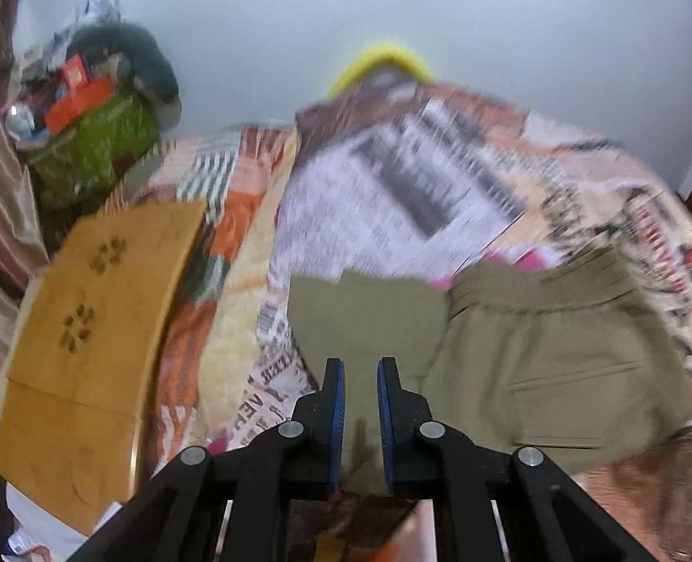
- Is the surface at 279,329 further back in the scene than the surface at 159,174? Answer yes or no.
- No
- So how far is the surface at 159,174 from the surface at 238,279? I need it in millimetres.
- That's roughly 430 millimetres.
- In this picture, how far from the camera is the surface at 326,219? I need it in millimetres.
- 362 millimetres.
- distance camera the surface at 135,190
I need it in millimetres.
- It's 572 millimetres away.
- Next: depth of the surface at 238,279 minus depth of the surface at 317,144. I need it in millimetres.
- I'd say -79 millimetres.
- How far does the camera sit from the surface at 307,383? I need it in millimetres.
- That's 247 millimetres.
